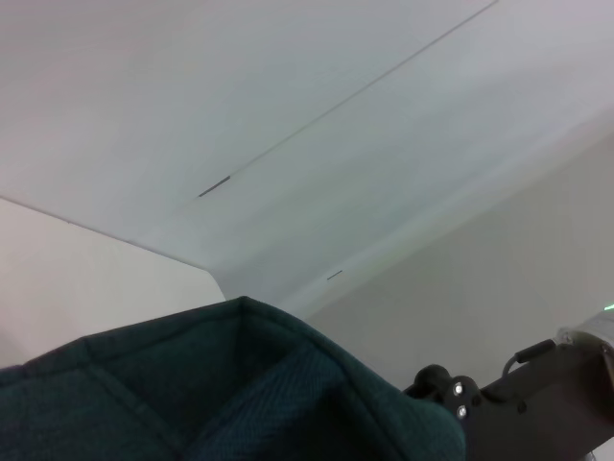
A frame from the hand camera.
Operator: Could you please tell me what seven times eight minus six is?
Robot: Fifty
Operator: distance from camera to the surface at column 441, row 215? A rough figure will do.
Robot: 1322 millimetres
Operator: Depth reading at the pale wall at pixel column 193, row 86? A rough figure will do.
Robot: 496 millimetres
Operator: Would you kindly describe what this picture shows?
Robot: A tilted view shows dark fabric along the bottom, a black mechanical part at the lower right, and plain pale surfaces behind them.
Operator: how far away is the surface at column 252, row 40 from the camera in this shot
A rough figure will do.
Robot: 479 millimetres
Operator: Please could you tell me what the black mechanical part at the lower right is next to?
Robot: The dark teal fabric
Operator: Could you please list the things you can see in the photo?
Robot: There is dark teal fabric, a black mechanical part with silver screws, and pale wall or ceiling surfaces with thin dark lines.
